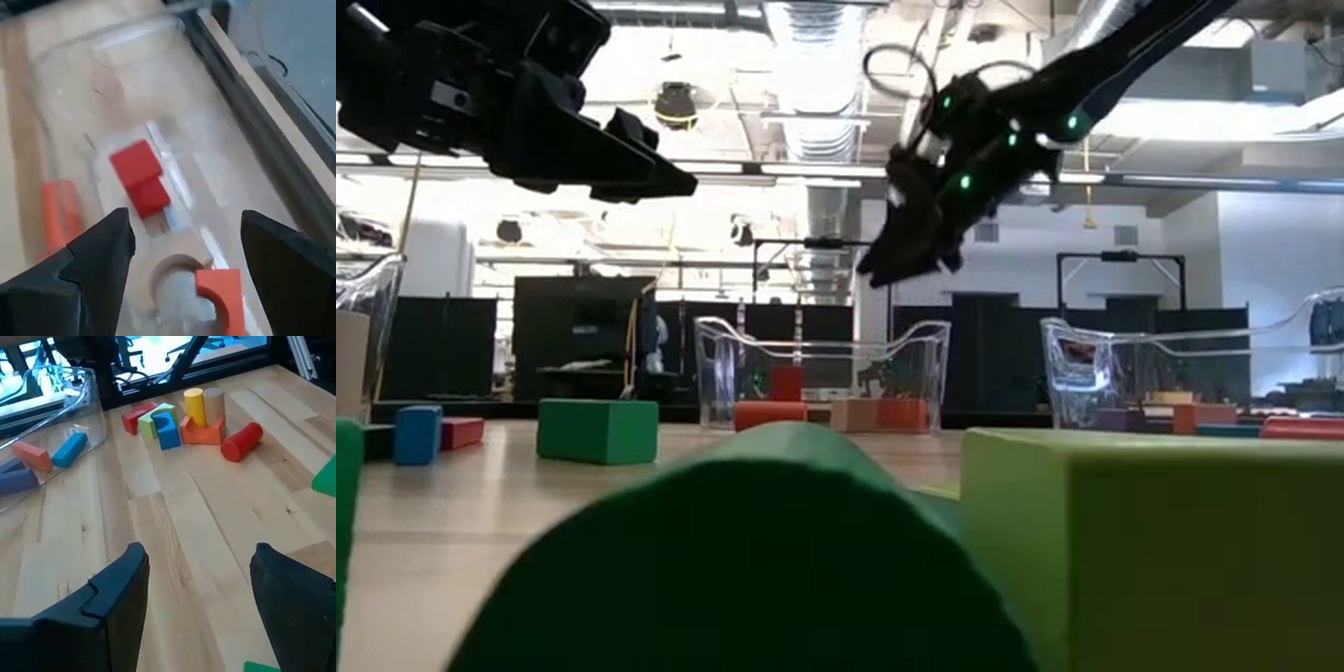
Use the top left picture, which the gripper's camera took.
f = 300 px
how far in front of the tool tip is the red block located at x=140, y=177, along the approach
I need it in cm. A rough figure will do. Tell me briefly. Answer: 10 cm more.
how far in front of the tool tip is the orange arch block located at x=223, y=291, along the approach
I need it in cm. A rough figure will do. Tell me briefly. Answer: 5 cm more.
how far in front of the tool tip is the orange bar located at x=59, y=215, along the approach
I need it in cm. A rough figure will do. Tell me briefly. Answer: 12 cm more.
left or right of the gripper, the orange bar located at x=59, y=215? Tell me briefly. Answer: My answer: left.
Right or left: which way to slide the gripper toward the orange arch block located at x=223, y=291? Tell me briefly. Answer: The orange arch block located at x=223, y=291? right.
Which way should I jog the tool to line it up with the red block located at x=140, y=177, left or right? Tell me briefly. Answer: left
